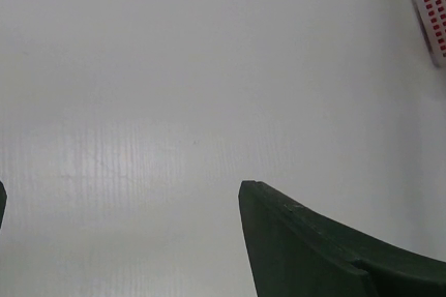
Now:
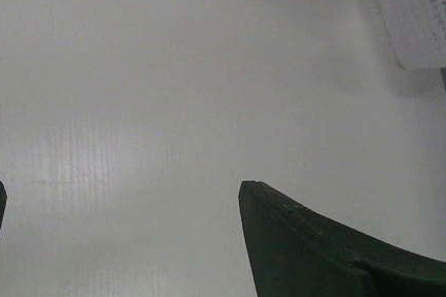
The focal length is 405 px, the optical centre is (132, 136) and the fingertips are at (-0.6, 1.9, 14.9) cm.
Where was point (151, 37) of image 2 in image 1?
[179, 35]
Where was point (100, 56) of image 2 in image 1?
[127, 53]
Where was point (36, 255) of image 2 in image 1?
[60, 248]
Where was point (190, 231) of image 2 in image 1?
[214, 229]
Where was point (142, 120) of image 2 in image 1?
[168, 117]
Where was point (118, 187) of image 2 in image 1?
[142, 183]
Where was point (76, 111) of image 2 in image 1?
[101, 106]
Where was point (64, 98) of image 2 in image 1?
[90, 94]
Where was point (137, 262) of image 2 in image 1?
[160, 259]
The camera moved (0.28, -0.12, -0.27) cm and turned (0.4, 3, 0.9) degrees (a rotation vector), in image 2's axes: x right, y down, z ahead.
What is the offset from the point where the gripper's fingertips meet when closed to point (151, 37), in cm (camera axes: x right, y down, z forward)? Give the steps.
Match in image 1: (179, 35)
Lens distortion: small
With the camera's turn undone = (179, 35) rotated by (-0.4, -3, -0.9) degrees = (156, 38)
Parallax in x = 156 - 151 = 5 px, too small to triangulate
Estimated depth ~ 36.6 cm
Right of the camera = (x - centre x) * depth / focal length = (151 - 132) * 36.6 / 405 = 1.7 cm
Down from the camera = (y - centre y) * depth / focal length = (37 - 136) * 36.6 / 405 = -8.9 cm
Offset = (right, down, depth) - fingertips = (1.7, -8.9, 36.6) - (-0.6, 1.9, 14.9) = (2.3, -10.8, 21.7) cm
Is that point where the fingertips would close? no
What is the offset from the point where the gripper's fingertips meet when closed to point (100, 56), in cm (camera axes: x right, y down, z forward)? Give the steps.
Match in image 1: (127, 53)
Lens distortion: small
With the camera's turn undone = (127, 53) rotated by (-0.4, -3, -0.9) degrees = (104, 56)
Parallax in x = 104 - 100 = 4 px, too small to triangulate
Estimated depth ~ 33.4 cm
Right of the camera = (x - centre x) * depth / focal length = (100 - 132) * 33.4 / 405 = -2.6 cm
Down from the camera = (y - centre y) * depth / focal length = (56 - 136) * 33.4 / 405 = -6.6 cm
Offset = (right, down, depth) - fingertips = (-2.6, -6.6, 33.4) - (-0.6, 1.9, 14.9) = (-2.0, -8.5, 18.5) cm
Is that point where the fingertips would close? no
